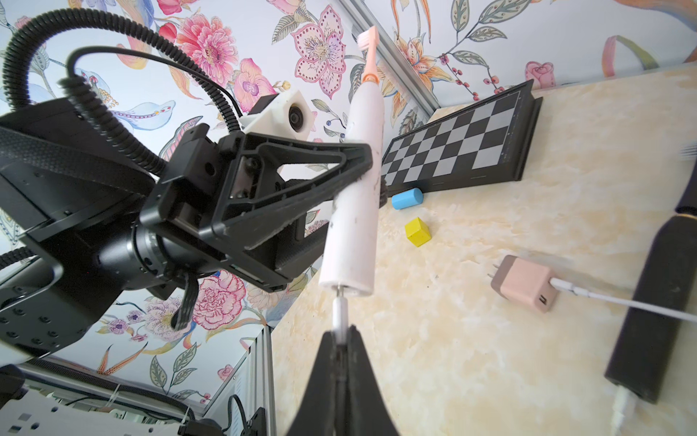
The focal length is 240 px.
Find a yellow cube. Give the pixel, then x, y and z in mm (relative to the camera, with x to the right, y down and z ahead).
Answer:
(418, 231), at (126, 34, 395)

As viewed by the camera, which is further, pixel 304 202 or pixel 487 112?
pixel 487 112

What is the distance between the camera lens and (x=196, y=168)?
0.119 metres

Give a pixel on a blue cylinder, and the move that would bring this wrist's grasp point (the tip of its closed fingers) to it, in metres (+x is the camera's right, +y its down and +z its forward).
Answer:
[407,198], offset (0.129, -0.070, 0.378)

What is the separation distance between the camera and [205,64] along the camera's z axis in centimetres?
52.2

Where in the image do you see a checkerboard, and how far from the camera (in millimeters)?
[460,139], 428 millimeters

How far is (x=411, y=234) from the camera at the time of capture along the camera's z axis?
402mm

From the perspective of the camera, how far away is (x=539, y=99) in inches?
15.17

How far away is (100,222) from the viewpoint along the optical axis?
0.485 ft

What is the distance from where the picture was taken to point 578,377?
0.199m

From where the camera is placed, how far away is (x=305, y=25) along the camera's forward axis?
0.562 meters

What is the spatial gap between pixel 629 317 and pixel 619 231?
0.086 m

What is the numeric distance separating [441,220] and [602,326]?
0.223m

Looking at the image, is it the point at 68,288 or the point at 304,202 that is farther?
the point at 68,288

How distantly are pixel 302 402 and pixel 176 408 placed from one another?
842mm

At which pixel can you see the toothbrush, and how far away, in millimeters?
[358,211], 112 millimeters

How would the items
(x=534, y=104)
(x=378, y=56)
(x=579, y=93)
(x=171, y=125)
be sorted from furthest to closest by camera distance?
(x=378, y=56) > (x=171, y=125) > (x=534, y=104) > (x=579, y=93)

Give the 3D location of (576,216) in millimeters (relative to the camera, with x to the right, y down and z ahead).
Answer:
(256, 7, 264)

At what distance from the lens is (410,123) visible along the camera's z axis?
2.272 ft

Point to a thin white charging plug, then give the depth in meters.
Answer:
(339, 313), 0.089 meters

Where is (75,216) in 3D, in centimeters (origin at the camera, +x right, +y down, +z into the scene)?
(-14.3, 0.4, 13.2)

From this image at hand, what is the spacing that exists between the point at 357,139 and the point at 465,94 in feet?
1.848
